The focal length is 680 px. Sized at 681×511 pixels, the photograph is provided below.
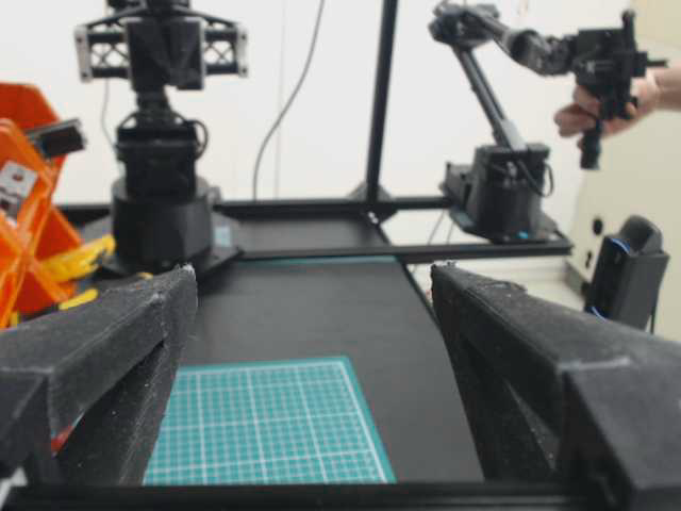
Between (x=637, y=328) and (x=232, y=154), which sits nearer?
(x=637, y=328)

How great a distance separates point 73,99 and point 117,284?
5.175ft

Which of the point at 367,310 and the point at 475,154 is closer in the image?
the point at 367,310

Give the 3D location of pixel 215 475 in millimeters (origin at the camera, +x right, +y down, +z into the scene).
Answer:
(-93, 186, 563)

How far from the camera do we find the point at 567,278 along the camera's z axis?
2417 mm

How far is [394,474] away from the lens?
1.902ft

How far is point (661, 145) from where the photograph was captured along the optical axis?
193.7 centimetres

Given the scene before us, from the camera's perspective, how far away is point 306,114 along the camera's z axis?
2.09 m

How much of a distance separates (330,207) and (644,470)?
0.98 metres

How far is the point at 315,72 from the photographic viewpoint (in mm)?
2041

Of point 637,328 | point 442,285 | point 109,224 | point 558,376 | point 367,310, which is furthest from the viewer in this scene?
point 109,224

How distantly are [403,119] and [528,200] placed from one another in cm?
120.5

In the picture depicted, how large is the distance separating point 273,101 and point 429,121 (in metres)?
0.50

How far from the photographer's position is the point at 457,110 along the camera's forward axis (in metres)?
2.15

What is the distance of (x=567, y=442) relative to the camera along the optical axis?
95mm

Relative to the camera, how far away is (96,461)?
124 mm

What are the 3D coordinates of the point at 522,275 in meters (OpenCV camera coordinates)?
(0.702, 0.085, 2.434)

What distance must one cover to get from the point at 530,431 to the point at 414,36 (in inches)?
79.41

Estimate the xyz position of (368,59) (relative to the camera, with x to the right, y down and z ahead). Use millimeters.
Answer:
(124, -587, 2064)

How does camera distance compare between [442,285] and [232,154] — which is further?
[232,154]

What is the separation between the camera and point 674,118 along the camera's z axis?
74.36 inches

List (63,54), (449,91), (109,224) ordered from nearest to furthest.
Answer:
(109,224)
(63,54)
(449,91)

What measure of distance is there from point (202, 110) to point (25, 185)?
163.5 cm
